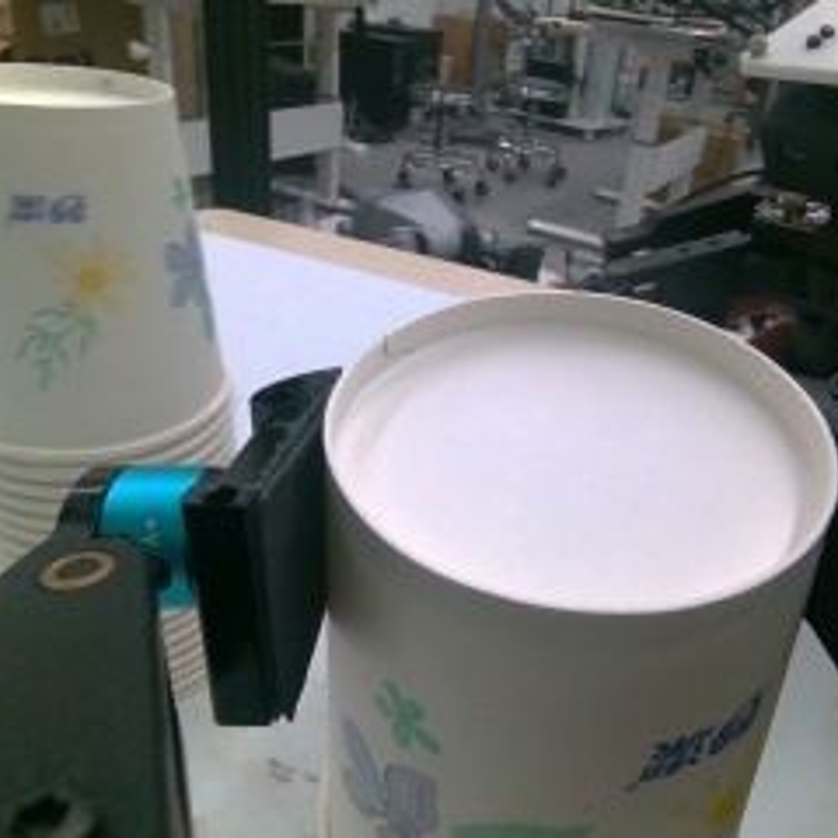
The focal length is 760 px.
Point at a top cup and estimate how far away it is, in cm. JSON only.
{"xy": [75, 309], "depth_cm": 17.1}
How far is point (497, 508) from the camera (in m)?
0.08
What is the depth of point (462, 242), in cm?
204.7
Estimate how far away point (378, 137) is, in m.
3.98
